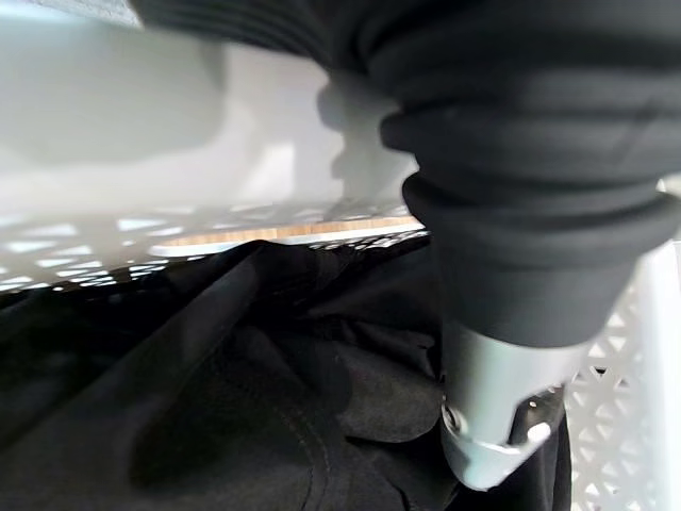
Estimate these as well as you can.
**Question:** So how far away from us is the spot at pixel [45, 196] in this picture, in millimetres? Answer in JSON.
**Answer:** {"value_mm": 49}

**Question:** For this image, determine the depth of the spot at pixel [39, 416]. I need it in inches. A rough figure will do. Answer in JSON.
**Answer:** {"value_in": 4}

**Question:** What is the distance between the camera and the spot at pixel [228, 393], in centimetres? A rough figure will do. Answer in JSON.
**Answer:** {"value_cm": 10}

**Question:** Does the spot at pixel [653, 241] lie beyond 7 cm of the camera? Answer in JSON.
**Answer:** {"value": false}

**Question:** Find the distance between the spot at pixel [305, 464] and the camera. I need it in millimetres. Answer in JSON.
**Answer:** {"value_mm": 100}

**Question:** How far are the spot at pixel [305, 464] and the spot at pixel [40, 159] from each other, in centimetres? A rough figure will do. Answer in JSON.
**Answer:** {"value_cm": 10}

